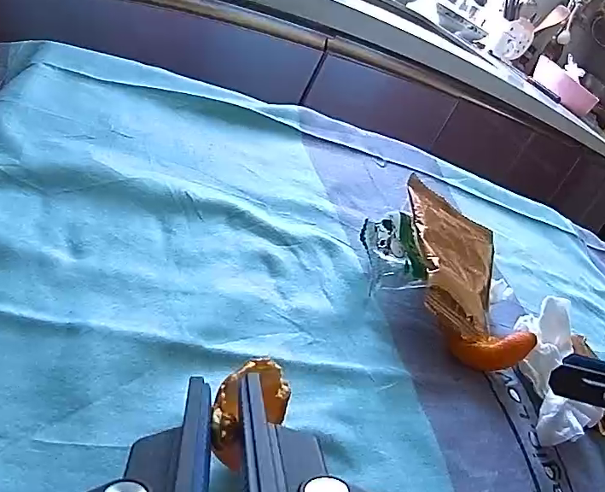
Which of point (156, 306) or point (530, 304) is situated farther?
point (530, 304)

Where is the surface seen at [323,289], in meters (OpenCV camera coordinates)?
(0.012, 0.023, 0.284)

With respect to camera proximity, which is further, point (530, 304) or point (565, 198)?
point (565, 198)

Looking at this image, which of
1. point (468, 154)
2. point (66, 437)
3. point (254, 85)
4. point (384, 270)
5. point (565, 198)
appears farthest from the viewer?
point (565, 198)

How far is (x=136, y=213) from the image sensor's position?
25.3cm

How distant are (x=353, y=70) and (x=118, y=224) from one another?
600 mm

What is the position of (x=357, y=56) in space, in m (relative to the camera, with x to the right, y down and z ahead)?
(0.087, -0.278, 0.743)

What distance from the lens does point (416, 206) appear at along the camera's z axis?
317 mm

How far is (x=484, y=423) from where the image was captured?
26.2 cm

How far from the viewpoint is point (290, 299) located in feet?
0.861

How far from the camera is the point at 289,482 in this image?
0.085 meters

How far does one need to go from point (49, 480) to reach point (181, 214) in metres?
0.162

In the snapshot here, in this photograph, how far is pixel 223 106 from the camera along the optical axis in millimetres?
388

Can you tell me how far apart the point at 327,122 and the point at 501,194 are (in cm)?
23.7

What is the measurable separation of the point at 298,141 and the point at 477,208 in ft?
0.675

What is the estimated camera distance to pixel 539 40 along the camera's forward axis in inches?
64.65

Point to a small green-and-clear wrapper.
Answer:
(387, 239)

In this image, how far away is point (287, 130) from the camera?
1.380ft
